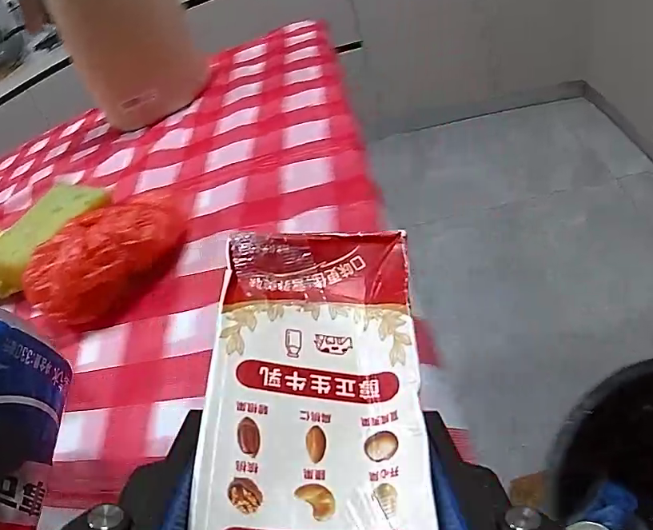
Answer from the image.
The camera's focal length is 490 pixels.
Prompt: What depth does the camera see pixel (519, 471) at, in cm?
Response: 93.1cm

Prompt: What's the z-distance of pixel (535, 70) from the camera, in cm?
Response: 171.5cm

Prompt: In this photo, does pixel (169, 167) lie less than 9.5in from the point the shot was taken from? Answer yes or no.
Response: no

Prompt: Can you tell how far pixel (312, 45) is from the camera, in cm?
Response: 49.2cm

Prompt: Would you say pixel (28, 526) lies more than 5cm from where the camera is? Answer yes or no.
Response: yes

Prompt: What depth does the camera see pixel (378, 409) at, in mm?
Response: 105mm

